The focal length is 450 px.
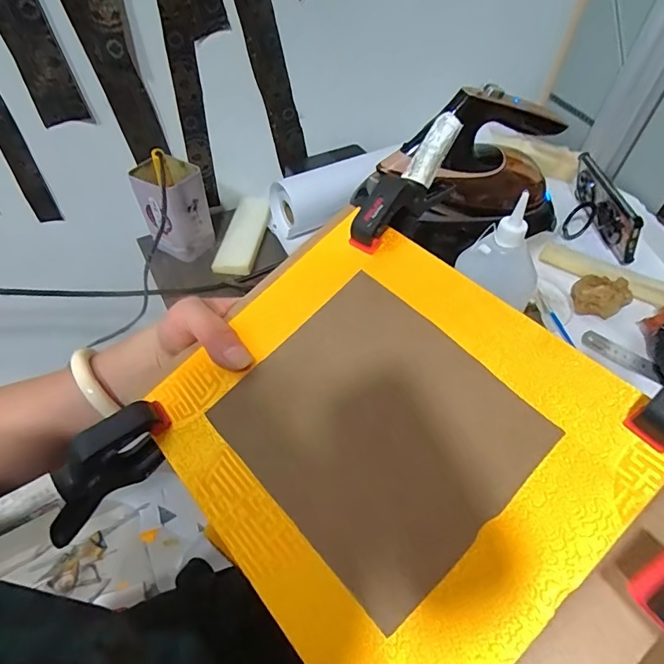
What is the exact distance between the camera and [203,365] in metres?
0.291

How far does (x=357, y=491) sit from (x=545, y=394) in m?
0.111

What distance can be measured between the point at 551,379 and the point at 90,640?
26.7cm

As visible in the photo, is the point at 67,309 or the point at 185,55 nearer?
the point at 185,55

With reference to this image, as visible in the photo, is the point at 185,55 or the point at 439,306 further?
the point at 185,55

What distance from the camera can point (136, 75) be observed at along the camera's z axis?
0.473 metres

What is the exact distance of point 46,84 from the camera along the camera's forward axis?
17.84 inches

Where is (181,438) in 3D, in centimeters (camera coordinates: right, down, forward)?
(-9.2, 6.5, 27.6)

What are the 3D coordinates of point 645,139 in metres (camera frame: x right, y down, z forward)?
(0.488, -0.299, 0.706)

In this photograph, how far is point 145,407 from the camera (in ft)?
0.901

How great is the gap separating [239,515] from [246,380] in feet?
0.259

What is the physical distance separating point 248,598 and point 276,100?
59.5 cm

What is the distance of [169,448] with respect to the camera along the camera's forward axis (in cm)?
27.5

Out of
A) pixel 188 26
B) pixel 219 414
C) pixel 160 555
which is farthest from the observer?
pixel 160 555

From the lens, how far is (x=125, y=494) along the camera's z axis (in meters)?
1.086

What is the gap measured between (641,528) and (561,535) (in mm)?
35

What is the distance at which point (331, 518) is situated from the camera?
239 millimetres

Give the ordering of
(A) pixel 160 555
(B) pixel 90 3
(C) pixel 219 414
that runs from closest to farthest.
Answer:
(C) pixel 219 414
(B) pixel 90 3
(A) pixel 160 555

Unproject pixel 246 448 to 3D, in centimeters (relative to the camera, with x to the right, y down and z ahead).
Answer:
(-5.0, 6.8, 26.6)

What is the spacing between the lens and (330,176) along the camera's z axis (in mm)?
634

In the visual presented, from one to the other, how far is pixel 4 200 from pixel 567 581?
24.50 inches

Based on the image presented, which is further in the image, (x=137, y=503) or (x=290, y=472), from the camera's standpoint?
(x=137, y=503)

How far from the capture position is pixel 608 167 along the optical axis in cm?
74.6
